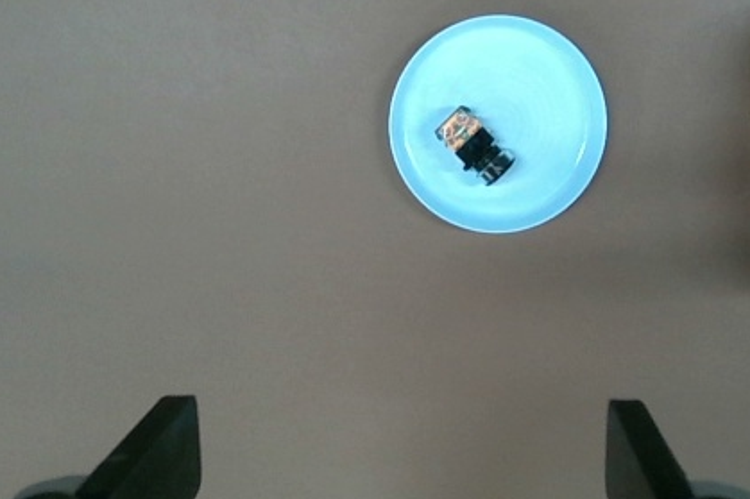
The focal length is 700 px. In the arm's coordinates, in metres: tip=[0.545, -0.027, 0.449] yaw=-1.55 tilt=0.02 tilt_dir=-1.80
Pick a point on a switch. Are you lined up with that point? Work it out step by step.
Switch: pixel (475, 143)
Where the gripper would land: (424, 201)
Error right in the image ≈ 0.043 m
Error up in the image ≈ 0.049 m
Image right, in the arm's axes = (cos(yaw), sin(yaw)) = (cos(-1.55), sin(-1.55)) = (0.021, -1.000)
Image up, in the arm's axes = (-sin(yaw), cos(yaw)) = (1.000, 0.021)
Move = error right × image right + error up × image up = 0.043 × (0.021, -1.000) + 0.049 × (1.000, 0.021) = (0.050, -0.042) m
Target = tip + move = (0.545, -0.027) + (0.050, -0.042) = (0.595, -0.069) m
Distance to move = √(0.050² + (-0.042)²) = 0.065 m
Lined up (within 0.02 m)? 0.065 ≥ 0.02, so no
